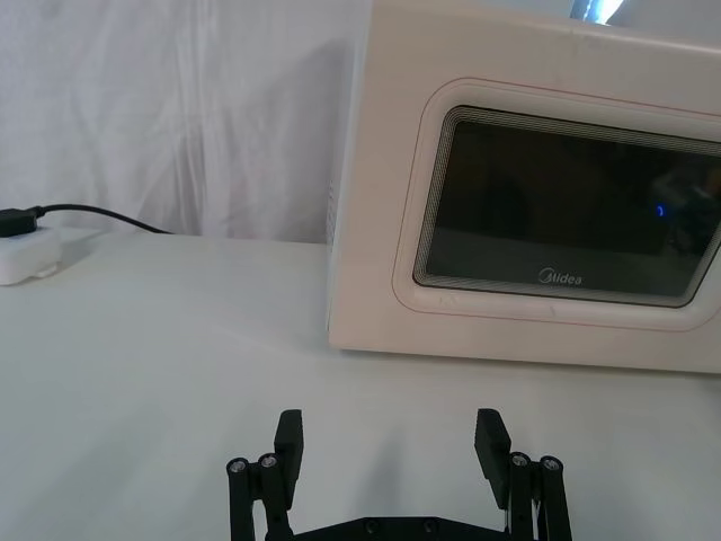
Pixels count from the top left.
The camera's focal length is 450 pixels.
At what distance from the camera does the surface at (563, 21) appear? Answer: Relative to the camera, the surface at (563, 21) sits at a depth of 0.254 meters.
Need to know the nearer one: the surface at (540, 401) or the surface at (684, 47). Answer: Between the surface at (540, 401) and the surface at (684, 47), the lens is nearest to the surface at (684, 47).
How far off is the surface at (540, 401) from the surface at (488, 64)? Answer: distance from the surface at (488, 64) to the surface at (540, 401) is roughly 0.242 meters
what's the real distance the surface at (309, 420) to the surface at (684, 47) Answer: The 3D distance between the surface at (309, 420) and the surface at (684, 47) comes to 0.327 meters.
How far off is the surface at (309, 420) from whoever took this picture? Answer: The surface at (309, 420) sits 0.297 meters from the camera.
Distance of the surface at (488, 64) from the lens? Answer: The range from the camera to the surface at (488, 64) is 0.256 meters.
